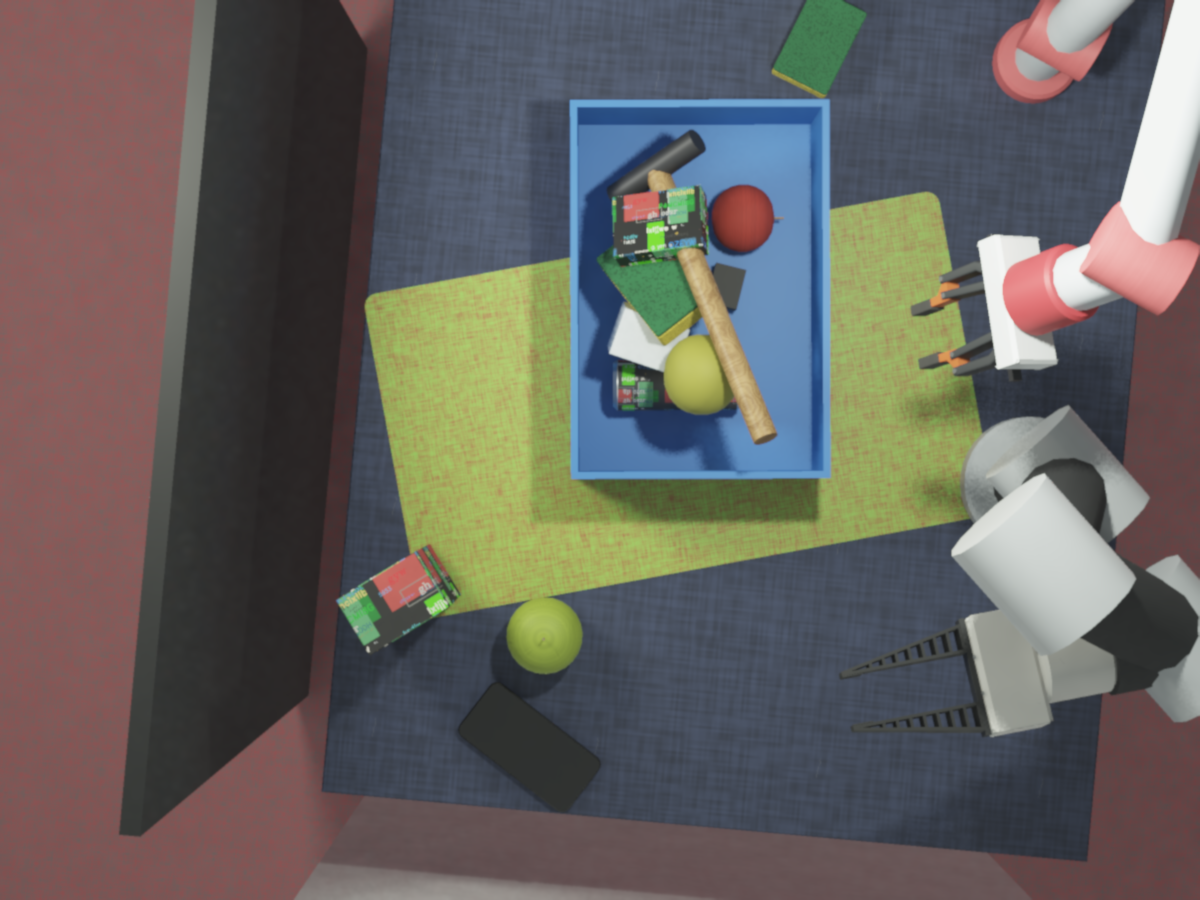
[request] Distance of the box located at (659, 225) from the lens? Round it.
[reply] roughly 7 ft
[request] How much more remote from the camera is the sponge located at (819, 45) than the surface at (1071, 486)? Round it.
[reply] roughly 1 ft
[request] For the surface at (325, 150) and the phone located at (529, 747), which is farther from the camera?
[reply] the surface at (325, 150)
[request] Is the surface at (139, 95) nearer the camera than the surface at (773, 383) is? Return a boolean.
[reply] false
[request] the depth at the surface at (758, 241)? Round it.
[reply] roughly 7 ft
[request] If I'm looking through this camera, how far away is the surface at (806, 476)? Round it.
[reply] roughly 7 ft
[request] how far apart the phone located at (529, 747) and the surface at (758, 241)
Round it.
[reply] roughly 2 ft
